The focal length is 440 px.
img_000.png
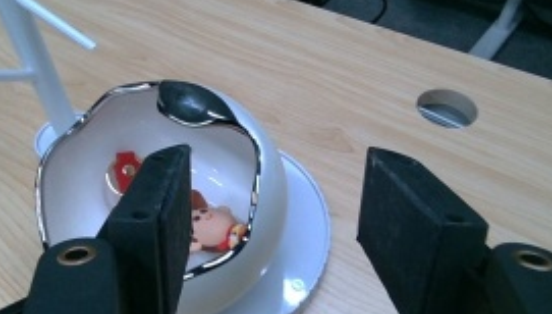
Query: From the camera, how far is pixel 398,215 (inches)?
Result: 3.5
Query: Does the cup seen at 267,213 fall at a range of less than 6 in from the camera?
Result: no
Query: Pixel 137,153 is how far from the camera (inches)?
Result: 11.3
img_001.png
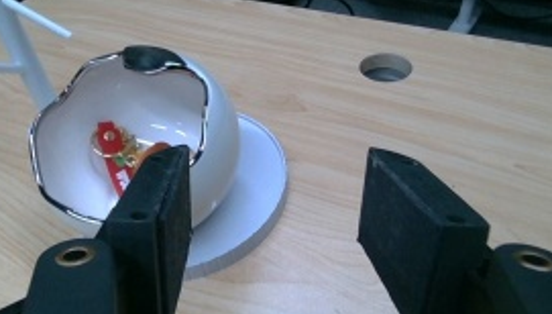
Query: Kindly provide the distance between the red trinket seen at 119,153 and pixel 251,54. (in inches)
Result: 8.3
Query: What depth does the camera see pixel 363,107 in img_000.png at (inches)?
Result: 15.4
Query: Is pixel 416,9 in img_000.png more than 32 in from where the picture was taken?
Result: yes
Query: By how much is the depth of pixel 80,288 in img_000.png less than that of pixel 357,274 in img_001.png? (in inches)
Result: 9.0
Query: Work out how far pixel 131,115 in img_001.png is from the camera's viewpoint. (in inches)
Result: 13.1
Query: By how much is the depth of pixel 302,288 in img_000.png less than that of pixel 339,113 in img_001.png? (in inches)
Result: 5.3
